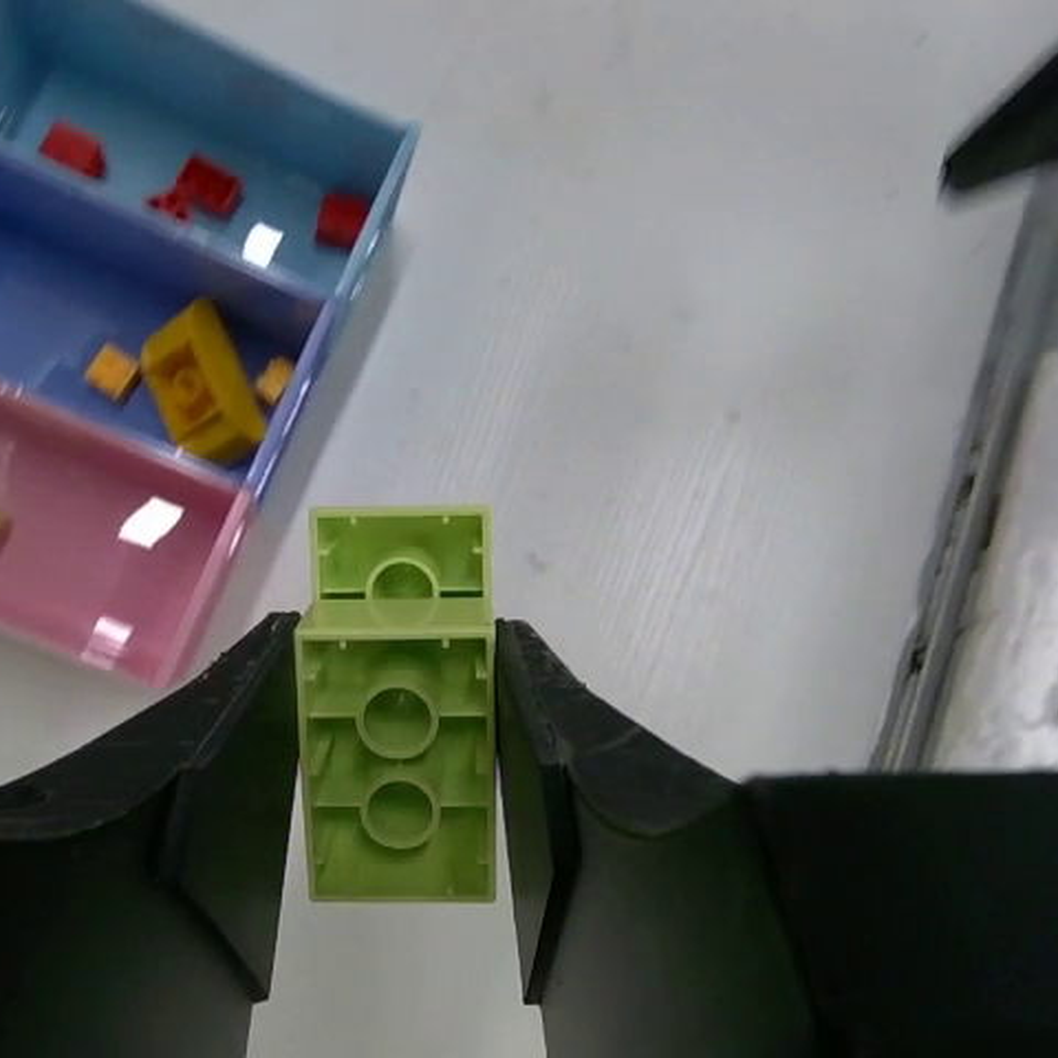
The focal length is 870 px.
estimated width of the yellow-orange lego at (195, 375)	37 millimeters.
the yellow-orange lego at (195, 375) major axis length	60 millimeters.
